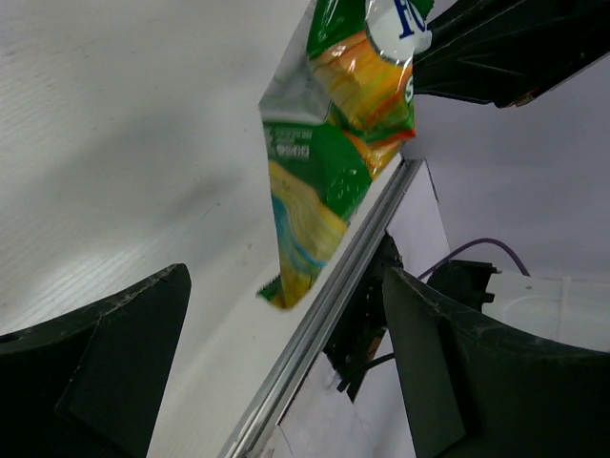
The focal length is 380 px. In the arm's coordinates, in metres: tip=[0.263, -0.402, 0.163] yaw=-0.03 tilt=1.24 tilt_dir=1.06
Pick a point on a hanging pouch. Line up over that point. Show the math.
Hanging pouch: pixel (329, 143)
Spot straight below the gripper: (111, 273)
Gap right in the image ≈ -0.001 m
Gap up in the image ≈ 0.048 m
Image right, in the arm's axes = (cos(yaw), sin(yaw)) = (cos(-0.03), sin(-0.03)) = (1.000, -0.030)
Image up, in the arm's axes = (-sin(yaw), cos(yaw)) = (0.030, 1.000)
Move = gap right * image right + gap up * image up = -0.001 * (1.000, -0.030) + 0.048 * (0.030, 1.000) = (0.000, 0.048) m
New position = tip + move = (0.263, -0.402) + (0.000, 0.048) = (0.263, -0.354) m
Length of the move = sqrt(0.000^2 + 0.048^2) = 0.048 m
Lined up already (within 0.02 m)? 0.048 >= 0.02, so no
